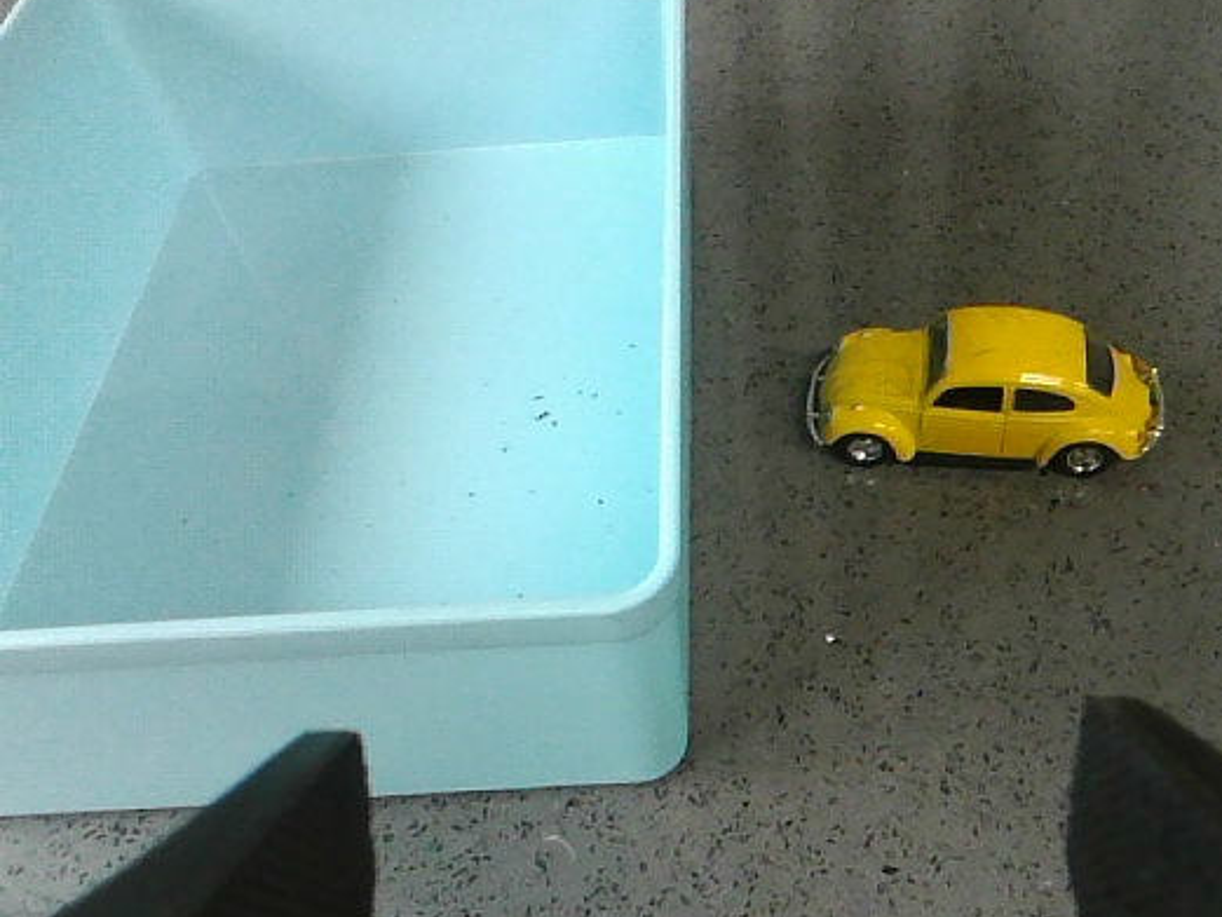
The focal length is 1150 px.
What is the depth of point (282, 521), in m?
0.38
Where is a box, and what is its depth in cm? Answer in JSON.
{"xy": [345, 388], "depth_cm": 41.9}
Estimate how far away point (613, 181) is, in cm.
48.4
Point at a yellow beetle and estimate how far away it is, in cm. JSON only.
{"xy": [993, 383], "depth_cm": 35.1}
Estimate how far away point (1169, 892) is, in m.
0.09
